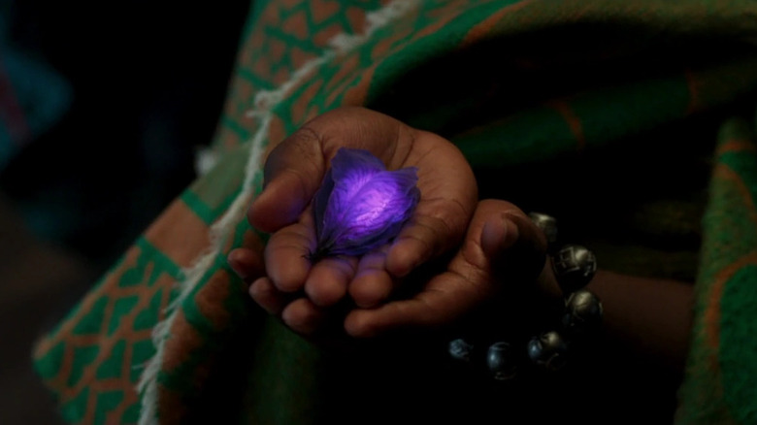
Does the bracelet located at (564, 327) fit in 3 in of space side to side? (yes/no)
Yes.

Looking at the picture, what's the actual width of the metal bead located at (574, 267) (inches)?
Approx. 0.7 in.

What distance is there between the bracelet located at (564, 327) and the metal bead located at (574, 267) (inches)?
Approx. 1.0 in.

